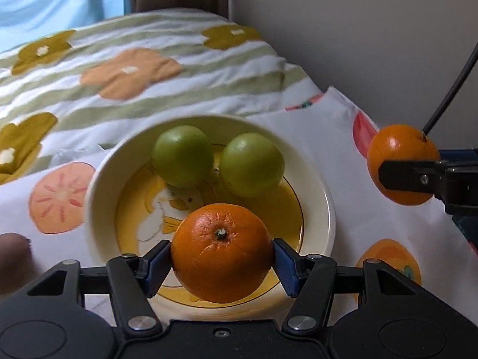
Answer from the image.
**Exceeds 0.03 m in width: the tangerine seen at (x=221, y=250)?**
yes

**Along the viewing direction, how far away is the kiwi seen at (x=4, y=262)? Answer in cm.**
About 16.0 cm from the camera.

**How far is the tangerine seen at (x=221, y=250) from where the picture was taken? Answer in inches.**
4.9 in.

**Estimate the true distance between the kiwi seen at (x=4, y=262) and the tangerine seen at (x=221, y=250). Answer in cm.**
About 18.4 cm, straight-line.

